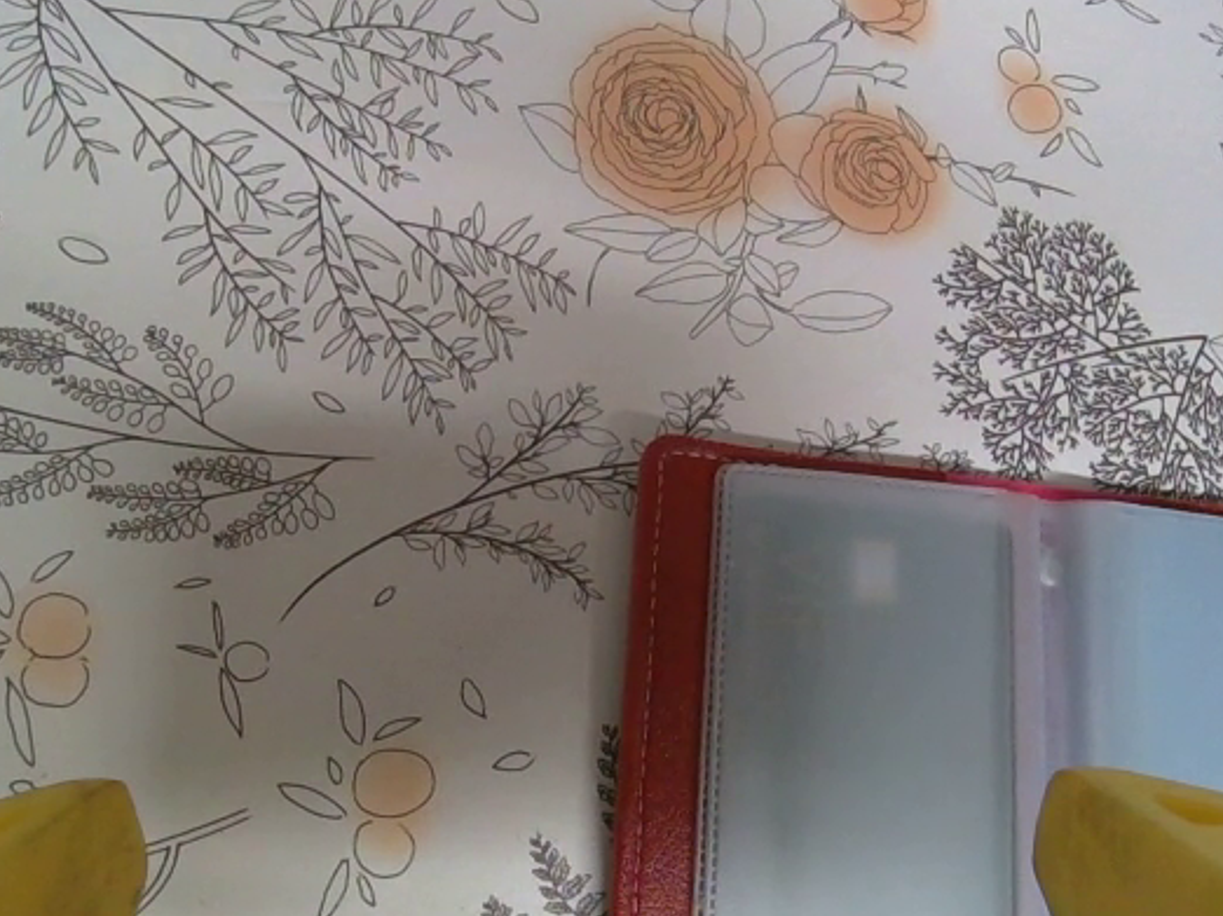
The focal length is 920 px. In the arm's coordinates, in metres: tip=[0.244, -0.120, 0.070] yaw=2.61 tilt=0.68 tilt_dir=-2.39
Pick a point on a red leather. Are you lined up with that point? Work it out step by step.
Red leather: at (652, 914)
Going straight down, the gripper lands at: (514, 758)
Error right in the picture: about 0.022 m
Error up in the picture: about -0.025 m
Picture right, in the arm's axes = (cos(yaw), sin(yaw)) = (cos(2.61), sin(2.61)) = (-0.862, 0.507)
Picture up, in the arm's axes = (-sin(yaw), cos(yaw)) = (-0.507, -0.862)
Move = error right * picture right + error up * picture up = 0.022 * (-0.862, 0.507) + (-0.025) * (-0.507, -0.862) = (-0.006, 0.033) m
New position = tip + move = (0.244, -0.120) + (-0.006, 0.033) = (0.238, -0.087) m
Distance to move = sqrt((-0.006)^2 + 0.033^2) = 0.034 m
Lined up (within 0.02 m)? 0.034 >= 0.02, so no
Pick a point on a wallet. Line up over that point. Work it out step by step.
Wallet: at (877, 650)
Going straight down, the gripper lands at: (514, 758)
Error right in the picture: about 0.063 m
Error up in the picture: about 0.016 m
Picture right, in the arm's axes = (cos(yaw), sin(yaw)) = (cos(2.61), sin(2.61)) = (-0.862, 0.507)
Picture up, in the arm's axes = (-sin(yaw), cos(yaw)) = (-0.507, -0.862)
Move = error right * picture right + error up * picture up = 0.063 * (-0.862, 0.507) + 0.016 * (-0.507, -0.862) = (-0.062, 0.018) m
New position = tip + move = (0.244, -0.120) + (-0.062, 0.018) = (0.182, -0.102) m
Distance to move = sqrt((-0.062)^2 + 0.018^2) = 0.065 m
Lined up before moving (within 0.02 m)? 0.065 >= 0.02, so no
